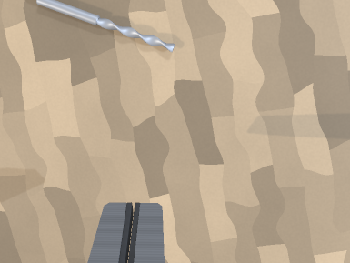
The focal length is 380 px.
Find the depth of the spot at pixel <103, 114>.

About 13.3 cm.

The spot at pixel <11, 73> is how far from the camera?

13.3 cm.

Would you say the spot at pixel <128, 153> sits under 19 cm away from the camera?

yes

